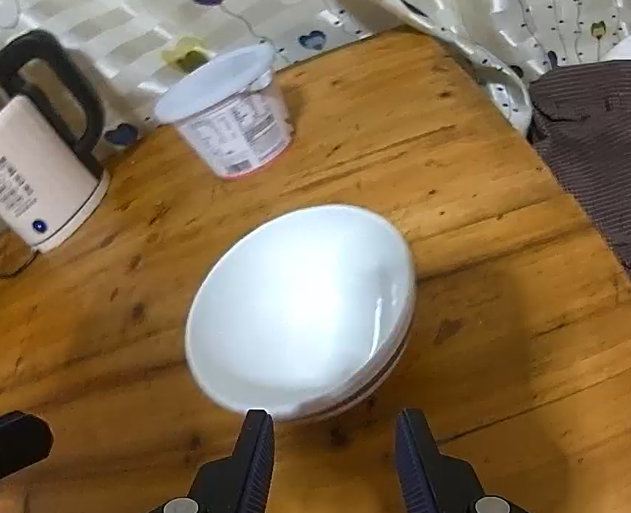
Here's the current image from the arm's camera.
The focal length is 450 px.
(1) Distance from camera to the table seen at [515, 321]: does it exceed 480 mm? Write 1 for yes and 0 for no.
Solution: 0
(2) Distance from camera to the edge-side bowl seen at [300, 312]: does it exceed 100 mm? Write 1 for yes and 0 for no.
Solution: 1
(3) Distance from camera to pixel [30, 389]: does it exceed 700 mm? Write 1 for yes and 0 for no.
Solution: 0
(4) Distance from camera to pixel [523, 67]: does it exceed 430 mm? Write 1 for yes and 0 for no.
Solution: 1
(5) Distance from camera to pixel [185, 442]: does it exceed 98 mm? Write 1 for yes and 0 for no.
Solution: 1
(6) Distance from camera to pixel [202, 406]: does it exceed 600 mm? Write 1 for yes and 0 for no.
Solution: 0
